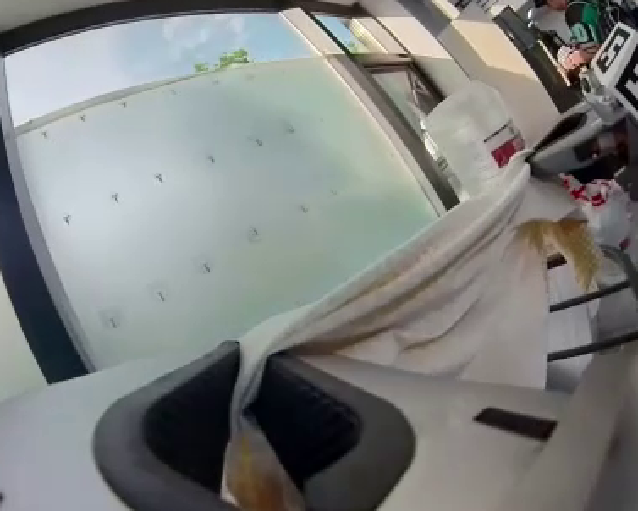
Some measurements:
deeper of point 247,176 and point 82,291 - point 247,176
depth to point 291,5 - 116.6 cm
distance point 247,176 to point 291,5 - 131.1 cm
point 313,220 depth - 93.8 cm
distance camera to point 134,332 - 54.1 cm
